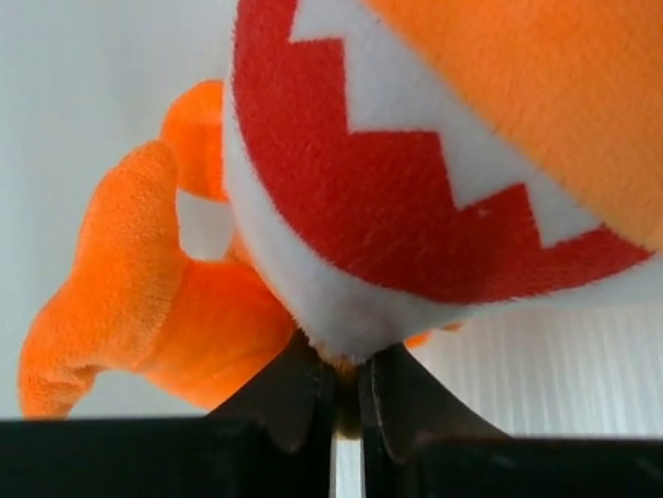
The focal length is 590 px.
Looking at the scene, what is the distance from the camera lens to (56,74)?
0.678 ft

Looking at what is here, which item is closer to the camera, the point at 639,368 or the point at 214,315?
the point at 214,315

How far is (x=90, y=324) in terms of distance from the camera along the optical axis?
12.1 cm

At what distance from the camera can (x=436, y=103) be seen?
0.232ft

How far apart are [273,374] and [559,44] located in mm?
64

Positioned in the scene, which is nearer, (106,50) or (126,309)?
(126,309)

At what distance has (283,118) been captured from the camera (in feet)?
0.26

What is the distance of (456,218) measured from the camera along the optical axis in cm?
7.8

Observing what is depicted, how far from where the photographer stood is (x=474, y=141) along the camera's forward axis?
72 mm

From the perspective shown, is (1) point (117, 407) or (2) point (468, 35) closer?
(2) point (468, 35)

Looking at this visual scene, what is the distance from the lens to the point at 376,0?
6.7cm

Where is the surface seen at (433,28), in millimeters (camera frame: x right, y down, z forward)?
(12, -25, 67)

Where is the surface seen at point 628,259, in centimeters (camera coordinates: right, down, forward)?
(4.0, 0.1, 7.7)

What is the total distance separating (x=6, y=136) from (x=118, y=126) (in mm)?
46

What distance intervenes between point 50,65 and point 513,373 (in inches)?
7.33

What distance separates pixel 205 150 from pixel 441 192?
0.295ft

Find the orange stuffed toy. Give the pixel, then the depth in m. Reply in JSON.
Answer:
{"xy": [503, 105], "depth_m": 0.068}

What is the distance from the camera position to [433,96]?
0.07 meters
